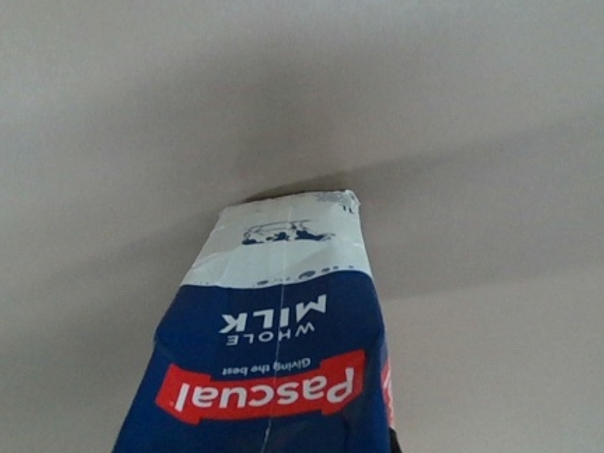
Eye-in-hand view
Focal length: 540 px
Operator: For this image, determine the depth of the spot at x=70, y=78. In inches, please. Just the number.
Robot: 11.3
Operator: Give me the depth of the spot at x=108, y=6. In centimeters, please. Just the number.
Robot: 27.2
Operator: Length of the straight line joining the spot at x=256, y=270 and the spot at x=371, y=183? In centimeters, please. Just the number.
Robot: 13.2
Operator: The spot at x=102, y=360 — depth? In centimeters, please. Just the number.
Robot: 35.3
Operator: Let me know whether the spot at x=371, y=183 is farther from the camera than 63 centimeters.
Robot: Nope
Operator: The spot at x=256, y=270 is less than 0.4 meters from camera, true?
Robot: Yep
